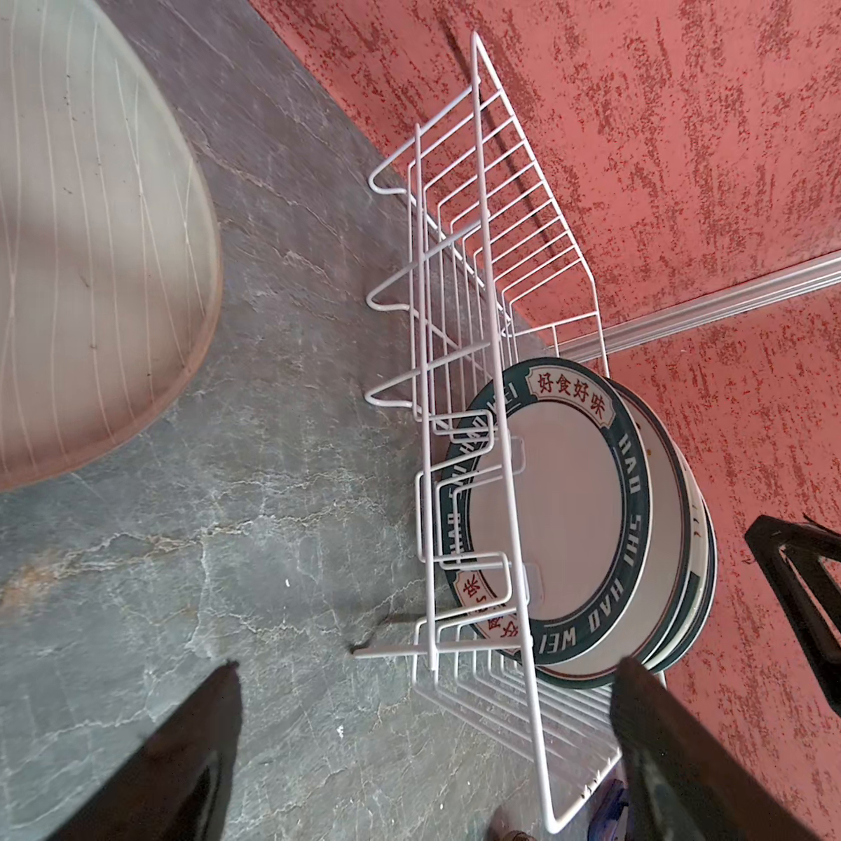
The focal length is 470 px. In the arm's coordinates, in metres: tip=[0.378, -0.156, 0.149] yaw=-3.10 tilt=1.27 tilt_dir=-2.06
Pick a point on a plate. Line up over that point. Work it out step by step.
Plate: at (584, 495)
Going straight down, the gripper lands at: (85, 689)
Offset right in the picture: about 0.189 m
Offset up in the picture: about 0.096 m
Picture right, in the arm's axes = (cos(yaw), sin(yaw)) = (cos(-3.10), sin(-3.10)) = (-0.999, -0.042)
Picture up, in the arm's axes = (-sin(yaw), cos(yaw)) = (0.042, -0.999)
Move = offset right * picture right + offset up * picture up = 0.189 * (-0.999, -0.042) + 0.096 * (0.042, -0.999) = (-0.185, -0.104) m
Target = tip + move = (0.378, -0.156) + (-0.185, -0.104) = (0.193, -0.260) m
Length of the move = sqrt((-0.185)^2 + (-0.104)^2) = 0.212 m
Lined up to begin with (within 0.02 m)? 0.212 >= 0.02, so no
